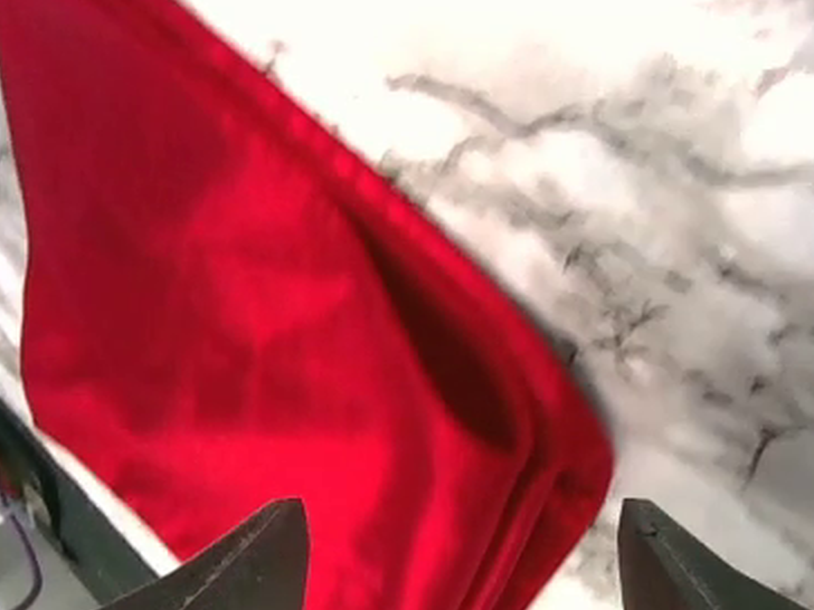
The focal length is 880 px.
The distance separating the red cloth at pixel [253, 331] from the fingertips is 0.125 metres.
